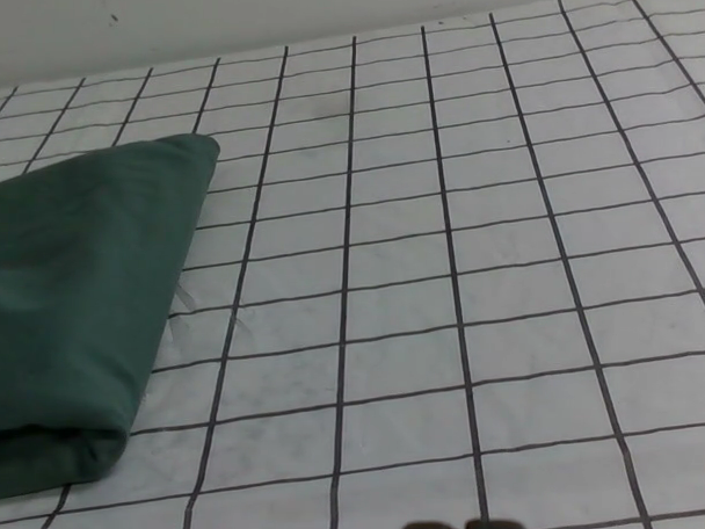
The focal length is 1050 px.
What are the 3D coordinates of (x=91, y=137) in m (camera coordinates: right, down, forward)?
(-0.153, -0.074, 0.641)

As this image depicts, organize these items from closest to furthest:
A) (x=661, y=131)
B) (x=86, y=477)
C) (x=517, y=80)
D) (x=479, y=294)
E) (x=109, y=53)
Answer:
1. (x=86, y=477)
2. (x=479, y=294)
3. (x=661, y=131)
4. (x=517, y=80)
5. (x=109, y=53)

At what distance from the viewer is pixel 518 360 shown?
0.363 metres

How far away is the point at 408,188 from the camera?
0.495 metres

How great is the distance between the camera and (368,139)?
1.819 ft

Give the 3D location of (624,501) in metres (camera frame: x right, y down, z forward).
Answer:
(0.078, 0.068, 0.296)

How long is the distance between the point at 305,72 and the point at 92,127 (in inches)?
5.25

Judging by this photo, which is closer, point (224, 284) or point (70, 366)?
point (70, 366)

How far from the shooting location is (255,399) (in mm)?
371

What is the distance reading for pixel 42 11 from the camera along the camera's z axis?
0.743 meters

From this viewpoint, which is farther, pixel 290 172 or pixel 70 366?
pixel 290 172

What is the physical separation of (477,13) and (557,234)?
1.061ft

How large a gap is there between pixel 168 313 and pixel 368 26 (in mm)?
383

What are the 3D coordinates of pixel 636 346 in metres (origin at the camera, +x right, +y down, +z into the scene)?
(0.098, 0.028, 0.357)

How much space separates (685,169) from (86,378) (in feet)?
0.898

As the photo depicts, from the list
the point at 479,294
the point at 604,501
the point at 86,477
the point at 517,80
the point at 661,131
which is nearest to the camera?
the point at 604,501

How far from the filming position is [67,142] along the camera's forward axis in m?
0.644

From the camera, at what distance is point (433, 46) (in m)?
0.668

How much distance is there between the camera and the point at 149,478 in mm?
346

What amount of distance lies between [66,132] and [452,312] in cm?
34.8

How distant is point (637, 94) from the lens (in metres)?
0.543

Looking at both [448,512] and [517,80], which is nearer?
[448,512]

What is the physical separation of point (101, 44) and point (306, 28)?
14.2 centimetres
